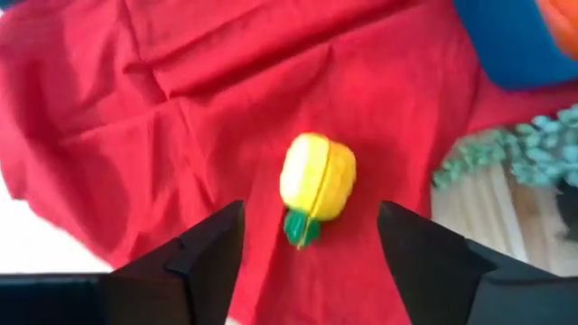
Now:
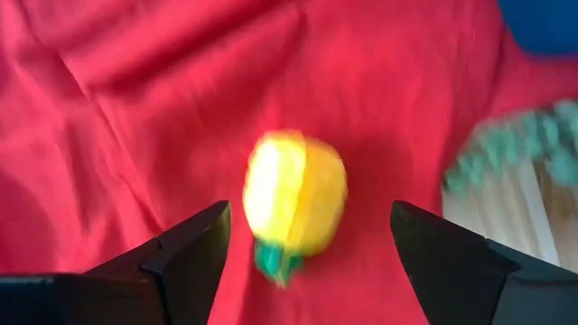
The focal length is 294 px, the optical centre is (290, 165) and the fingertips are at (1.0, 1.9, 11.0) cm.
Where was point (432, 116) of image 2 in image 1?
[422, 128]
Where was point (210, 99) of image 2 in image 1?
[260, 107]
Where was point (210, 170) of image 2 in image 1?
[255, 157]
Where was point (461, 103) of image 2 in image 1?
[444, 120]
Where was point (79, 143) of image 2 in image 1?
[159, 134]
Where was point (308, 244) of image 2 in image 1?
[325, 214]
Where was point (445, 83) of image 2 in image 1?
[433, 105]
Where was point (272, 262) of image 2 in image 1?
[296, 229]
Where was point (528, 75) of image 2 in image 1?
[496, 104]
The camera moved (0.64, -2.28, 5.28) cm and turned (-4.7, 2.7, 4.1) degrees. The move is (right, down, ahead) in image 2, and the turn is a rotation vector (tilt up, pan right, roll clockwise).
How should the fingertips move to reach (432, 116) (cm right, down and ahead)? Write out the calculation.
Match in image 1: (422, 128)
Lens distortion: small
Without the rotation = (422, 128) rotated by (4.7, -2.7, -4.1) degrees = (404, 95)
Disparity in x = 404 − 432 = -28 px
Pixels from centre = 404 − 290 = 114 px
Depth = (focal length × move right − pixels from centre × move ahead) / disparity = (294 × 0.64 − 114 × 5.28) / (-28) = (188.16 − 601.92) / (-28) = -413.76 / (-28) = 14.8 cm
Right of the camera = (x − centre x) × depth / focal length = (432 − 290) × 14.8 / 294 = 7.1 cm
Down from the camera = (y − centre y) × depth / focal length = (116 − 165) × 14.8 / 294 = -2.5 cm
From the fingertips = (right, down, depth) − fingertips = (7.1, -2.5, 14.8) − (1.0, 1.9, 11.0) = (6.1, -4.4, 3.8) cm
Between the fingers? no
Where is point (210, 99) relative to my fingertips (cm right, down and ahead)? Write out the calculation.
Match in image 1: (260, 107)
Lens distortion: small
Without the rotation = (260, 107) rotated by (4.7, -2.7, -4.1) degrees = (240, 84)
Disparity in x = 240 − 210 = 30 px
Pixels from centre = 240 − 290 = -50 px
Depth = (focal length × move right − pixels from centre × move ahead) / disparity = (294 × 0.64 − (-50) × 5.28) / 30 = (188.16 − (-264)) / 30 = 452.16 / 30 = 15.1 cm
Right of the camera = (x − centre x) × depth / focal length = (210 − 290) × 15.1 / 294 = -4.1 cm
Down from the camera = (y − centre y) × depth / focal length = (99 − 165) × 15.1 / 294 = -3.4 cm
From the fingertips = (right, down, depth) − fingertips = (-4.1, -3.4, 15.1) − (1.0, 1.9, 11.0) = (-5.1, -5.3, 4.1) cm
Between the fingers? no
